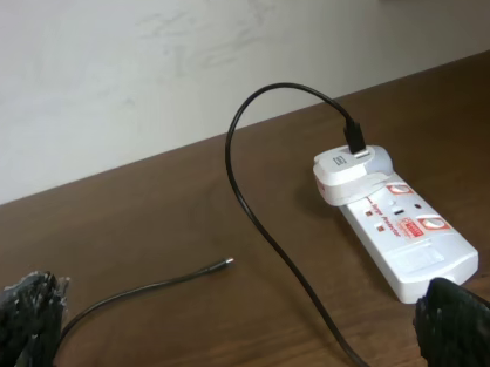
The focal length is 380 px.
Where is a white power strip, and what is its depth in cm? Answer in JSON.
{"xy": [420, 251], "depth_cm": 28.5}
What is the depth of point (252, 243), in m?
0.380
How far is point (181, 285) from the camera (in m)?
0.355
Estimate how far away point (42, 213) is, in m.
0.555
